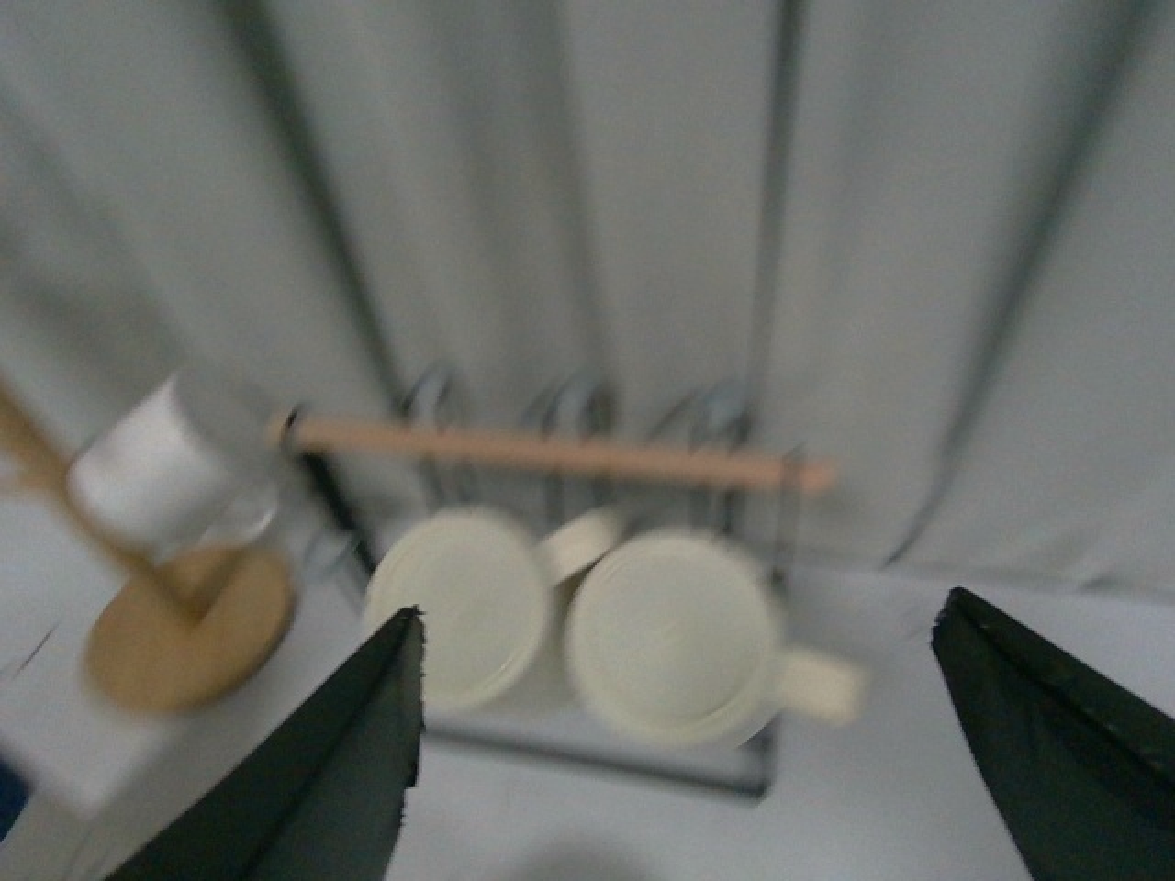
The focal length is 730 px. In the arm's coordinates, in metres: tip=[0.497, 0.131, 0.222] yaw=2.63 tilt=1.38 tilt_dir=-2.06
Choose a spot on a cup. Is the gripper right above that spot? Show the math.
Cup: pixel (683, 659)
Spot straight below the gripper: below the image
Offset right in the image ≈ 0.010 m
Offset up in the image ≈ 0.081 m
Image right, in the arm's axes = (cos(yaw), sin(yaw)) = (cos(2.63), sin(2.63)) = (-0.872, 0.490)
Image up, in the arm's axes = (-sin(yaw), cos(yaw)) = (-0.490, -0.872)
Move = offset right * image right + offset up * image up = 0.010 * (-0.872, 0.490) + 0.081 * (-0.490, -0.872) = (-0.048, -0.066) m
New position = tip + move = (0.497, 0.131) + (-0.048, -0.066) = (0.449, 0.065) m
Distance to move = sqrt((-0.048)^2 + (-0.066)^2) = 0.082 m
Lined up (within 0.02 m)? 0.082 >= 0.02, so no
